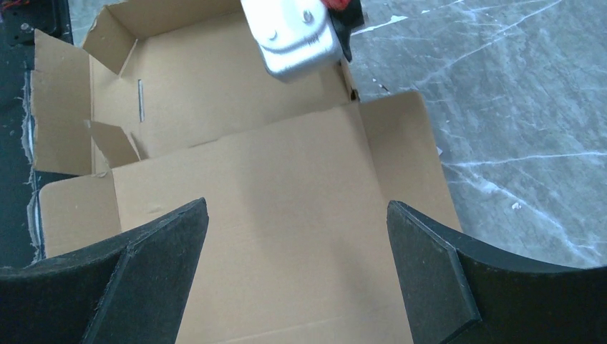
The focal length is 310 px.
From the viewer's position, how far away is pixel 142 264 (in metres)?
0.092

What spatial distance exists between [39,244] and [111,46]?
0.814ft

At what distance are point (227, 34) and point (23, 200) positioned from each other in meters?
0.317

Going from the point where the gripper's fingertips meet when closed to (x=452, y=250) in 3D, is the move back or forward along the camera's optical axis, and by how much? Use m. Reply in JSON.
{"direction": "back", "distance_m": 0.066}

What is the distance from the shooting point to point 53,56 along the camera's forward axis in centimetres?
35.8

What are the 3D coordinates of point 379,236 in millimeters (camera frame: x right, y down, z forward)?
(59, 55, 262)

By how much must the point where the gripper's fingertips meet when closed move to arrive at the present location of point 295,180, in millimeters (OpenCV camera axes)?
(-7, -9, 138)

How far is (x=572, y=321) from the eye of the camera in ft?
0.161

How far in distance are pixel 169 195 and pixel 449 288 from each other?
271 millimetres

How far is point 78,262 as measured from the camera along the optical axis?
0.077m

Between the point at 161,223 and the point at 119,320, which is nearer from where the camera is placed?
the point at 119,320

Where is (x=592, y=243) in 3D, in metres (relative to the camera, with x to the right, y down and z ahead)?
(0.288, 0.074, 0.313)

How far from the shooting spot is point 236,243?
0.916ft

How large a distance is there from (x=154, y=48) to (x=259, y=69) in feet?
0.487

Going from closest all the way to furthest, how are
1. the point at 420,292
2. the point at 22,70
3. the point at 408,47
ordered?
1. the point at 420,292
2. the point at 408,47
3. the point at 22,70

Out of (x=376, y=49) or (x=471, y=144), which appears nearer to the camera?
(x=471, y=144)

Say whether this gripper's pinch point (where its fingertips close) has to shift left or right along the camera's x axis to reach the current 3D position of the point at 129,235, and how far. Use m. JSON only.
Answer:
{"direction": "left", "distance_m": 0.054}

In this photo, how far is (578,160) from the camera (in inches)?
13.14

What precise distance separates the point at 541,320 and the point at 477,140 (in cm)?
33.2

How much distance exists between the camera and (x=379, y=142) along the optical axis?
28.0 centimetres

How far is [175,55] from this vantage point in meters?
0.403

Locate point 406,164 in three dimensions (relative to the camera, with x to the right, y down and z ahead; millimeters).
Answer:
(85, -5, 271)

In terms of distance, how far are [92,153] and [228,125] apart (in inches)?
6.52

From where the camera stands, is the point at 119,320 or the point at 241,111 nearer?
the point at 119,320

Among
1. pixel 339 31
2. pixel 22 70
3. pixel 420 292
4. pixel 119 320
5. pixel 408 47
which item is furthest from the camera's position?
pixel 22 70

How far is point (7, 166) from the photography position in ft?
1.230

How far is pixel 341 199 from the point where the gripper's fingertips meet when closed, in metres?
0.132
